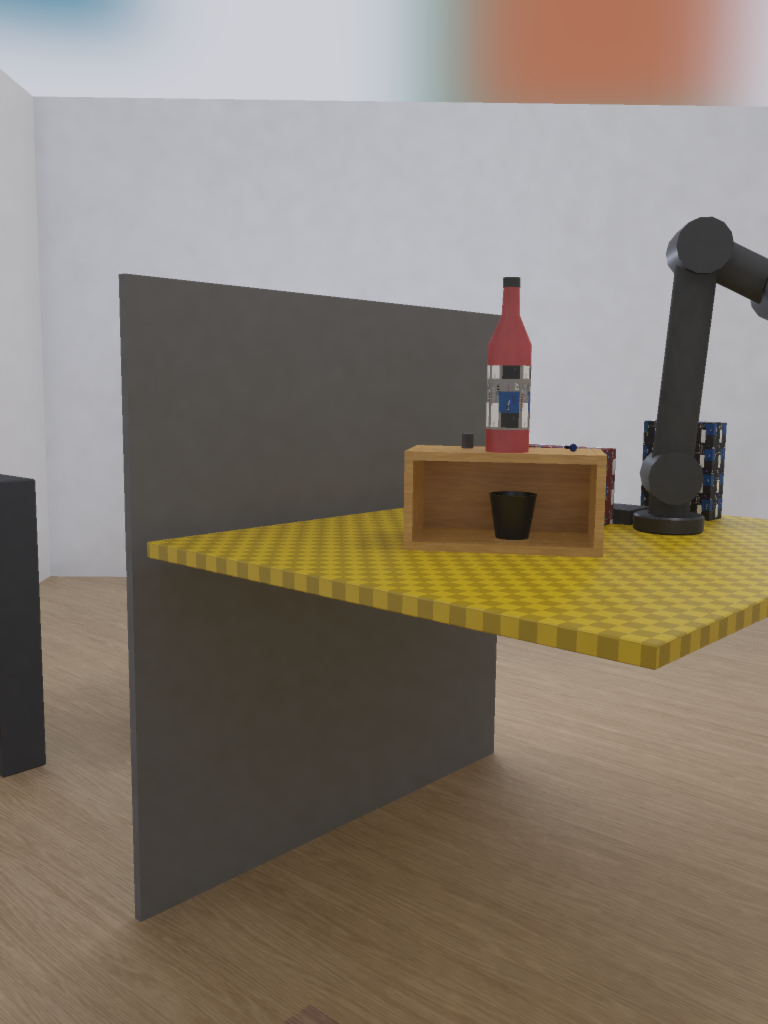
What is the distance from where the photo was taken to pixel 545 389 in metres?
5.032

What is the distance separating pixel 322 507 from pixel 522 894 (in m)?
0.924

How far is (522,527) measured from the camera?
66.45 inches

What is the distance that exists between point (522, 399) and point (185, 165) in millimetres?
3829

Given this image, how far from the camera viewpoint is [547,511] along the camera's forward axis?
5.893 feet

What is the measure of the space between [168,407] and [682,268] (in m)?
1.029

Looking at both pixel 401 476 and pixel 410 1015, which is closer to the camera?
pixel 410 1015

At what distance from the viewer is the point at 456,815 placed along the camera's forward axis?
2.317 metres

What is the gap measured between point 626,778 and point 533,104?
3.636m

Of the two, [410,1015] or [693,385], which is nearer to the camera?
[410,1015]

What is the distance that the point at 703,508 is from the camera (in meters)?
2.087

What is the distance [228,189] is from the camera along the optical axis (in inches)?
192.21

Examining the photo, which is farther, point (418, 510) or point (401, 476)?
point (401, 476)

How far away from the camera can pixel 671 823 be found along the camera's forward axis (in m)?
2.286

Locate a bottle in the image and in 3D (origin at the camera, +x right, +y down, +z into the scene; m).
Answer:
(509, 378), at (0.215, -0.229, 1.614)

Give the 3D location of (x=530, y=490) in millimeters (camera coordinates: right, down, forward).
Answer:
(280, -41, 1796)

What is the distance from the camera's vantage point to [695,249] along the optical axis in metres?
1.801

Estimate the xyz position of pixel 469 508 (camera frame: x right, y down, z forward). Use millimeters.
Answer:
(165, -7, 1819)
